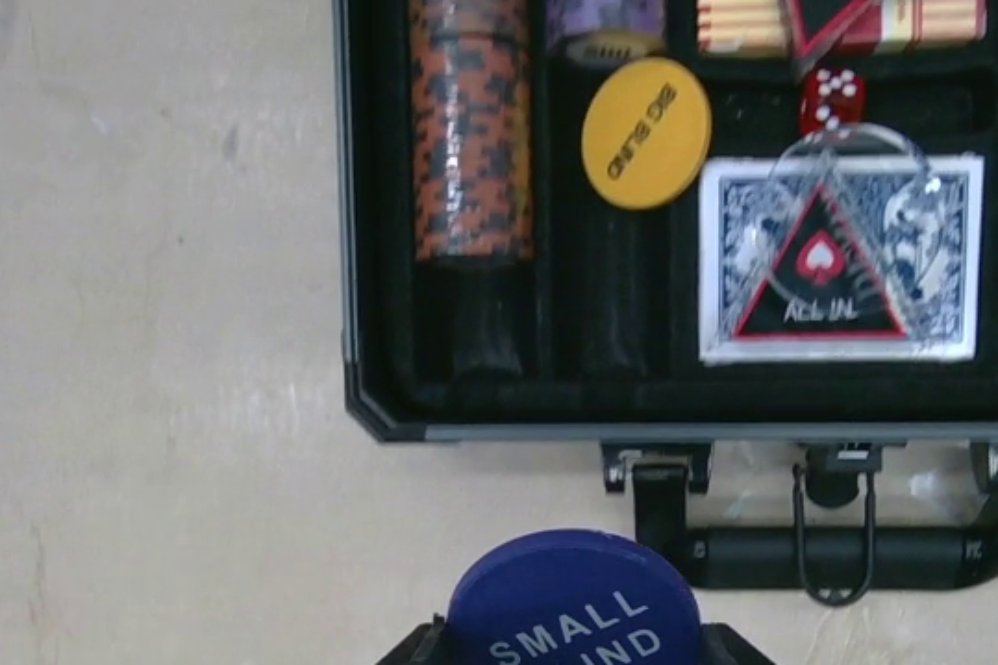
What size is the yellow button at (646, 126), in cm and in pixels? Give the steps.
Real span ≈ 4.8 cm
Opposite edges: (646, 60), (646, 208)
Apparent span = 208 - 60 = 148 px
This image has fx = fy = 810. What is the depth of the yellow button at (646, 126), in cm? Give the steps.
Distance from the camera = focal length × real span / apparent span = 810 × 4.8 / 148 = 26.3 cm
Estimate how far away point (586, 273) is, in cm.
28.1
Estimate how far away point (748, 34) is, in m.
0.26
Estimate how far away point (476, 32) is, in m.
0.25
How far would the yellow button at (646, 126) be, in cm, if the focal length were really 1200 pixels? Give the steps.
Distance from the camera = focal length × real span / apparent span = 1200 × 4.8 / 148 = 38.9 cm
